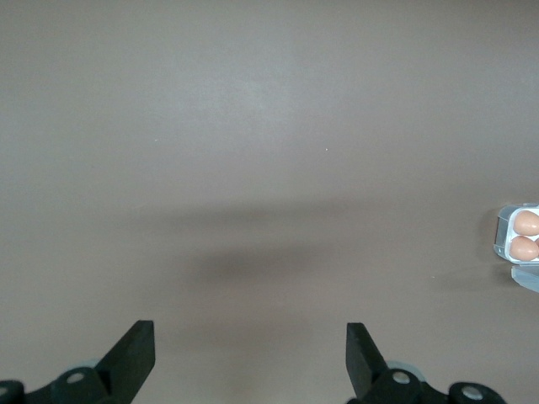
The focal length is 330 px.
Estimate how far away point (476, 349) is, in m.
0.628
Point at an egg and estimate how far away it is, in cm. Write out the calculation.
Position in the image: (526, 220)
Edges: (526, 210), (526, 235)
Apparent size = 235 - 210 = 25 px
Real size: about 4.2 cm
Distance = focal length * real size / apparent size = 330 * 4.2 / 25 = 55.4 cm
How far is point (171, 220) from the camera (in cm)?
54.7
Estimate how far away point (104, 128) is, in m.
0.514
